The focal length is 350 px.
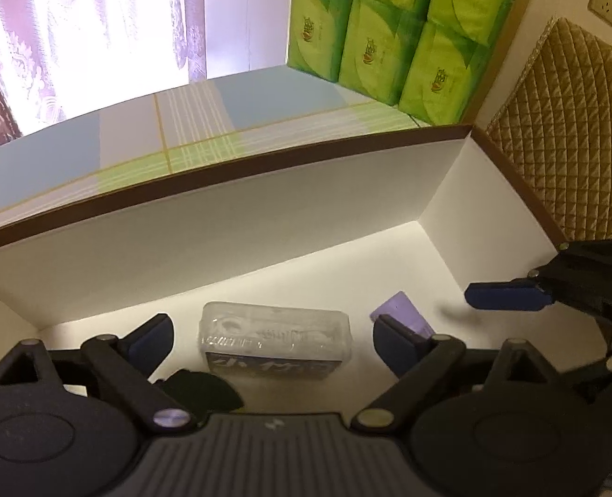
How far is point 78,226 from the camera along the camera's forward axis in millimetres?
144

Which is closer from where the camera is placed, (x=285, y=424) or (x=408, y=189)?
(x=285, y=424)

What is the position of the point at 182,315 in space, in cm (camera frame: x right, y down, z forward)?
(-8.8, 4.9, 23.7)

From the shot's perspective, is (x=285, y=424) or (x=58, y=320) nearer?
(x=285, y=424)

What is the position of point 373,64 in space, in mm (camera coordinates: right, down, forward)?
(87, -225, 382)

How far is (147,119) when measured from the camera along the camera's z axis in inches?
13.53

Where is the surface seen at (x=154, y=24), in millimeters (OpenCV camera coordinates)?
(-517, -786, 950)

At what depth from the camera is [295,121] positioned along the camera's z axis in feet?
1.226

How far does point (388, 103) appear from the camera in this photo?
0.418 m

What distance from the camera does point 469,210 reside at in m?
0.253

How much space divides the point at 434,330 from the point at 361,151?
6.18 inches

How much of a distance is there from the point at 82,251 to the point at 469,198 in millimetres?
267

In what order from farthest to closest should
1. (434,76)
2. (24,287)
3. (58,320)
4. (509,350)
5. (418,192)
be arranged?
(434,76)
(418,192)
(58,320)
(24,287)
(509,350)

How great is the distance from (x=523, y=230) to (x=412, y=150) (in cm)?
9.7

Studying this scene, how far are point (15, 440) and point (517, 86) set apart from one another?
917 mm

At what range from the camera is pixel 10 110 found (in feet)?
2.622

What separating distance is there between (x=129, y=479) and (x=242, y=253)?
0.195 metres

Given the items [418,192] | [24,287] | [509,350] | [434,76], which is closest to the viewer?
[509,350]

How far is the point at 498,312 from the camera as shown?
24.9 centimetres

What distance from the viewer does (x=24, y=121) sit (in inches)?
34.94

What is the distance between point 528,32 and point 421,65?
557 mm

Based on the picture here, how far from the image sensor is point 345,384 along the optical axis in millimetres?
231

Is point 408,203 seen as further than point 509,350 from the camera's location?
Yes
